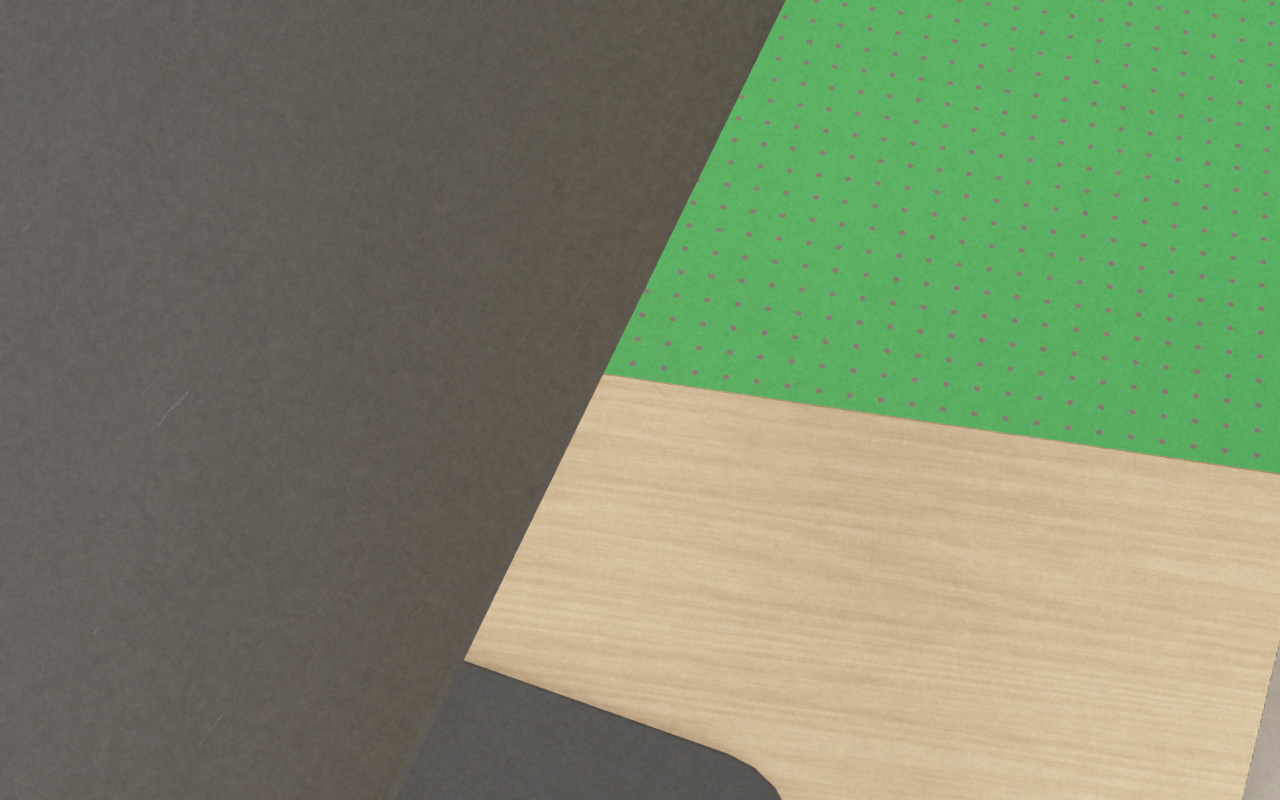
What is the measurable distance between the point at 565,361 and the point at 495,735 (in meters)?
0.13

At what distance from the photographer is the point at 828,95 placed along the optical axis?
6.352 feet

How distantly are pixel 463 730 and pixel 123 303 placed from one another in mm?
397

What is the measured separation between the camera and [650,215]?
77.3cm

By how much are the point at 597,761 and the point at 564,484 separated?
0.10 metres

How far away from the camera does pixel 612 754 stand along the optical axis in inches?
31.93

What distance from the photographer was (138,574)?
0.47 m

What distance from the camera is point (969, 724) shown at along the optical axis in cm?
83.4

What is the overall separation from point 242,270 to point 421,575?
7.54 inches

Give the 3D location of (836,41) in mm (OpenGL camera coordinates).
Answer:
(124, 227, -1964)

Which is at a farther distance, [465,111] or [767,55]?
[767,55]

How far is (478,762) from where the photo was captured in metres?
0.81

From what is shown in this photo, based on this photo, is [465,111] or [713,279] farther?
[713,279]

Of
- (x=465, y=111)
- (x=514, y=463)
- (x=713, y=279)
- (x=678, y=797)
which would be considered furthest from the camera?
(x=713, y=279)

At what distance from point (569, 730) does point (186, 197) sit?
0.39 m

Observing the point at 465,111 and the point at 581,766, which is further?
the point at 581,766

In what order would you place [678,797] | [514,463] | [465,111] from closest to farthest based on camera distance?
[465,111] < [514,463] < [678,797]

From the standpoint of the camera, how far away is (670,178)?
78.2cm

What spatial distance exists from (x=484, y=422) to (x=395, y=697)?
0.205ft

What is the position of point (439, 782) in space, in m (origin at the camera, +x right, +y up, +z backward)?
(-0.052, -0.099, -0.804)

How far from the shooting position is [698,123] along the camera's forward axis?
31.28 inches

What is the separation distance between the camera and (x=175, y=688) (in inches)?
20.18

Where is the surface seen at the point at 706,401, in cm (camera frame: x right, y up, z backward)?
(1.9, 0.0, -89.4)
